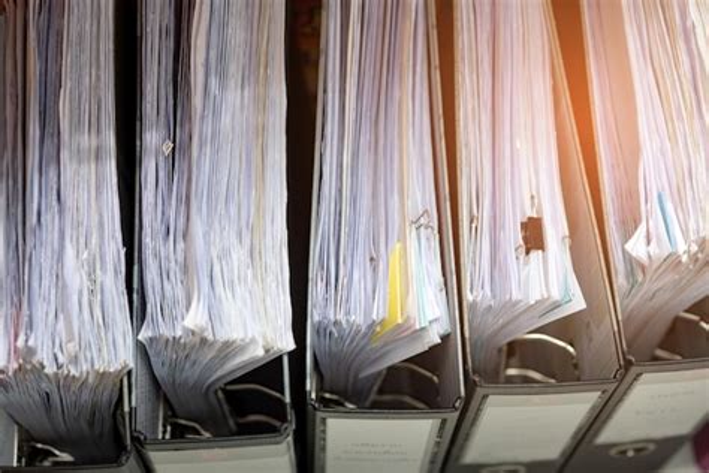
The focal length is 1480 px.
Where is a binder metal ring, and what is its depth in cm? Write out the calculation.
Pixel: (631, 449)
Endpoints: (609, 452), (654, 446)
Size in the image = √((654 - 609)² + (452 - 446)²) = 45 px
Physical size ≈ 2.3 cm
Depth = focal length × physical size / size in the image = 1480 × 2.3 / 45 = 75.6 cm
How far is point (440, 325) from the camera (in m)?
0.679
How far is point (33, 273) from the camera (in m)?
0.654
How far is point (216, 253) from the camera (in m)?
0.654
